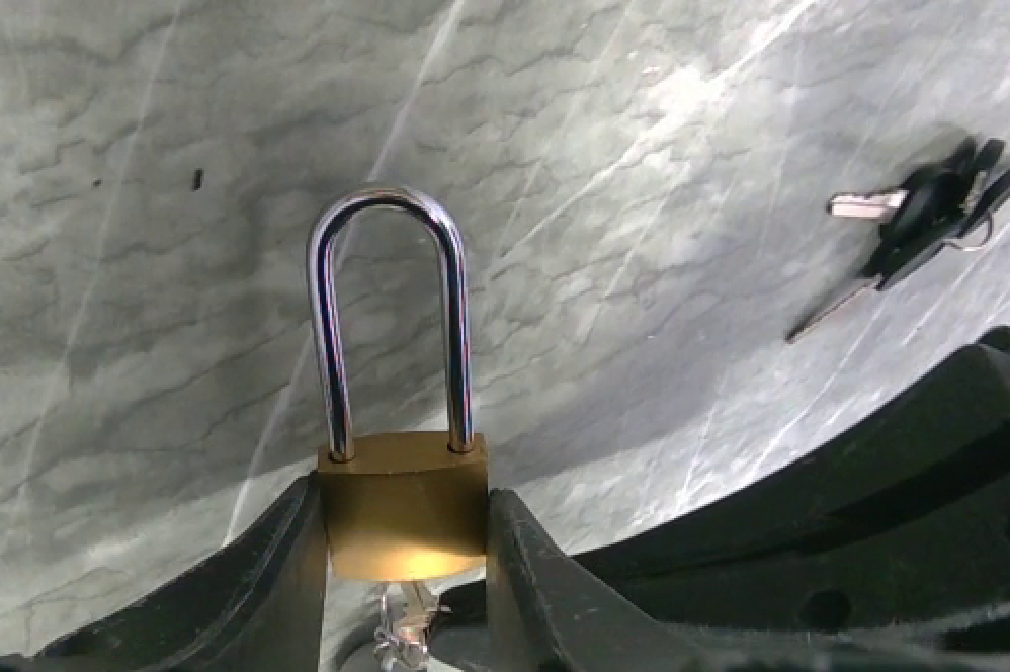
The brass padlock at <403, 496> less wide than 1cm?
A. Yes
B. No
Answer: B. No
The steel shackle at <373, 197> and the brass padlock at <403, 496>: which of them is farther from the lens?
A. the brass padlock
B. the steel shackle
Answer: A. the brass padlock
